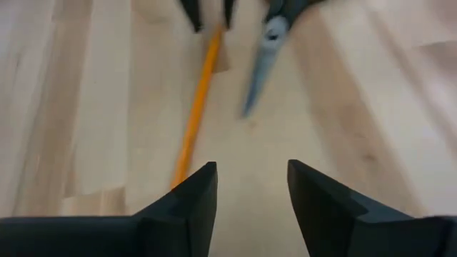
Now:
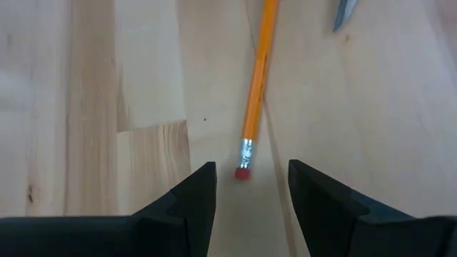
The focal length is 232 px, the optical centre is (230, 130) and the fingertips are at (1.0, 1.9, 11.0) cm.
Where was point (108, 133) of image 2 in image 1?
[55, 199]
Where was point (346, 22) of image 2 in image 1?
[252, 109]
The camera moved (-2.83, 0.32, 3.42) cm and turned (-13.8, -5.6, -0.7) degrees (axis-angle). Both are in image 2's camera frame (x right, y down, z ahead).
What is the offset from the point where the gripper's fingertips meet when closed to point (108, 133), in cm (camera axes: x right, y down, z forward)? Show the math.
In image 1: (55, 199)
Lens distortion: small, but there's too little parallax to triangulate reliably
Estimated depth ~ 12.4 cm
Right of the camera = (x - centre x) * depth / focal length = (108 - 230) * 12.4 / 232 = -6.5 cm
Down from the camera = (y - centre y) * depth / focal length = (133 - 130) * 12.4 / 232 = 0.2 cm
Offset = (right, down, depth) - fingertips = (-6.5, 0.2, 12.4) - (1.0, 1.9, 11.0) = (-7.5, -1.7, 1.4) cm
Would closing now pinch that exact spot? no
